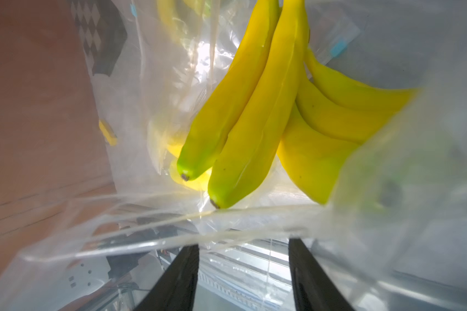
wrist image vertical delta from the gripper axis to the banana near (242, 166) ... up by 2.9 centimetres
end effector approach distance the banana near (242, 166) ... 2.8 centimetres
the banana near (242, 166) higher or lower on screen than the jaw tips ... higher
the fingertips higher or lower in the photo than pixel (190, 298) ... higher
